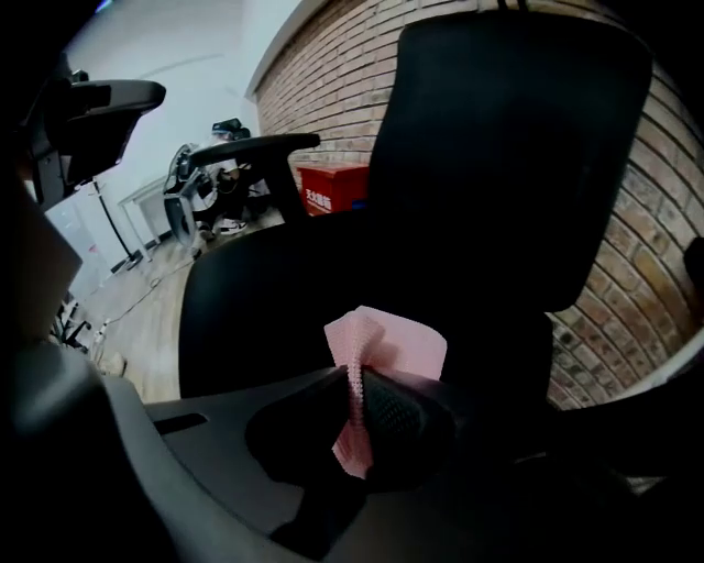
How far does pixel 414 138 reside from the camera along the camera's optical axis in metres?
0.246

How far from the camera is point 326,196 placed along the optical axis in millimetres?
555

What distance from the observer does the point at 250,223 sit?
1.535 m

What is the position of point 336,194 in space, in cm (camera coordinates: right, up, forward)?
(-5.8, 29.5, 51.3)

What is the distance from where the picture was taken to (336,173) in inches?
17.73

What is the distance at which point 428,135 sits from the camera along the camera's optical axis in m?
0.227

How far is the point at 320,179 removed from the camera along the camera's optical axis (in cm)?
53.1

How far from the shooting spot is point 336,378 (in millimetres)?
91

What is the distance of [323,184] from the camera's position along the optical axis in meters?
0.530

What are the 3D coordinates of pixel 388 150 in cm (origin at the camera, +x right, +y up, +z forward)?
(7.4, 27.8, 29.0)

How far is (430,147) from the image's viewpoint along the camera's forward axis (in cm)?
23.4

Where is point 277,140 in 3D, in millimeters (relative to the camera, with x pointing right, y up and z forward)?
(-133, 250, 223)
